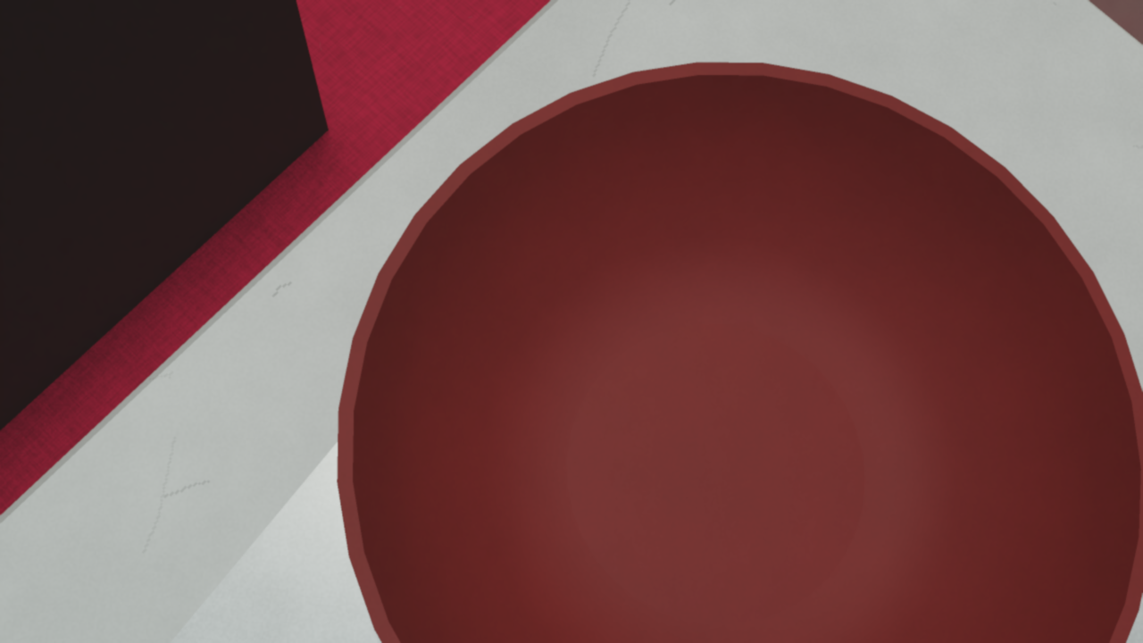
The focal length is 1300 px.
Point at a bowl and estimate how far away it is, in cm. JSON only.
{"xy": [739, 385], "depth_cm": 30.2}
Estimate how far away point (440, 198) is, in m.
0.265
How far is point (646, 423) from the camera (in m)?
0.298
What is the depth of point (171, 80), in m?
0.844
